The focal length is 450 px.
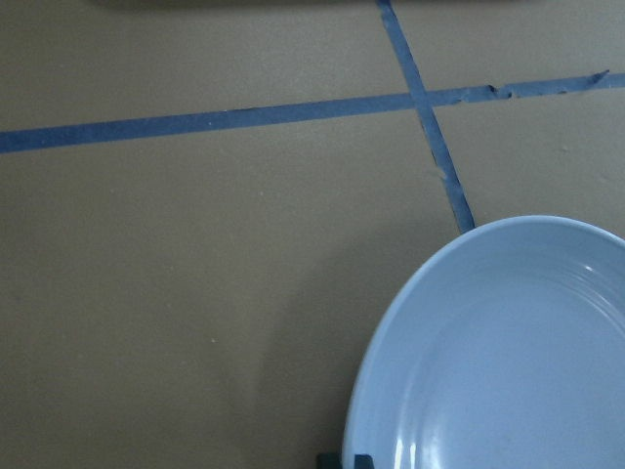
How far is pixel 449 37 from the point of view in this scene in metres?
0.27

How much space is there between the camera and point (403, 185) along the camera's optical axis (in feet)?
0.74

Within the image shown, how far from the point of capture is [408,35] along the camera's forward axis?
0.845 ft

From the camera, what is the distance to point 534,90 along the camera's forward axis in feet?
0.88

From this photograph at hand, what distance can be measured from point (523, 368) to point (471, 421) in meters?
0.04

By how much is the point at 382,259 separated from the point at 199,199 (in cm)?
8.7

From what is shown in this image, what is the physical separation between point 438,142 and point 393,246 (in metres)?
0.07

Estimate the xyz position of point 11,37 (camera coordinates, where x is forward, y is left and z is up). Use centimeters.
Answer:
(20.2, 13.5, 9.0)

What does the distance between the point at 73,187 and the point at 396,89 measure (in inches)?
6.50

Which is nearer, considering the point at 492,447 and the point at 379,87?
the point at 492,447

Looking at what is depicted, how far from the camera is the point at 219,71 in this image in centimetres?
22.2

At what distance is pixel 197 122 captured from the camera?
0.21 metres

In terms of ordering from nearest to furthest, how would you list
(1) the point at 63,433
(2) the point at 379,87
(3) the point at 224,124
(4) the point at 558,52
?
(1) the point at 63,433 < (3) the point at 224,124 < (2) the point at 379,87 < (4) the point at 558,52

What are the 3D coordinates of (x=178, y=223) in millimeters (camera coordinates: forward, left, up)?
(193, 57, 6)

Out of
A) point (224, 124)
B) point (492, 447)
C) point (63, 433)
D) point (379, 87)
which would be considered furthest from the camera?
point (379, 87)

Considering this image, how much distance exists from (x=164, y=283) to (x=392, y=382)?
9.9 cm

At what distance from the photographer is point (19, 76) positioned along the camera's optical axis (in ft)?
0.65

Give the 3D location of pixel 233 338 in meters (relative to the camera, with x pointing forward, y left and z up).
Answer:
(0.184, 0.032, -0.041)

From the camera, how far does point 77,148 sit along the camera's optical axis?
19.3cm

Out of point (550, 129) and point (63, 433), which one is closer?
point (63, 433)

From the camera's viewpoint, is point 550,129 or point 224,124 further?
point 550,129

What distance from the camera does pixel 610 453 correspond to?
0.20 m

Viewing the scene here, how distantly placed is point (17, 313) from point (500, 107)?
0.25 metres
